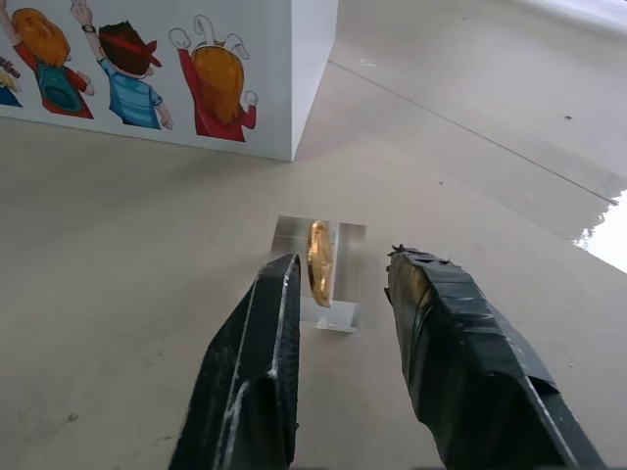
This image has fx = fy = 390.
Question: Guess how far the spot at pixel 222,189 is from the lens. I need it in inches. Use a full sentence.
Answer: The spot at pixel 222,189 is at a depth of 6.4 inches.

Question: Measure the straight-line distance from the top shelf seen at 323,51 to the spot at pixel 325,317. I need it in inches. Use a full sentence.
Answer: I don't see the top shelf anywhere in the frame.

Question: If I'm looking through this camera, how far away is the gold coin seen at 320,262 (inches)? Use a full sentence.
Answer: From the viewpoint of this photo, the gold coin seen at 320,262 is 4.3 inches away.

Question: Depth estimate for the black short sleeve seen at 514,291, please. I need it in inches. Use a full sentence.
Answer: I don't see any black short sleeve in this image.

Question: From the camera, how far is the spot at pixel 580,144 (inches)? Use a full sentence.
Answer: The estimated depth of the spot at pixel 580,144 from the camera is 7.9 inches.

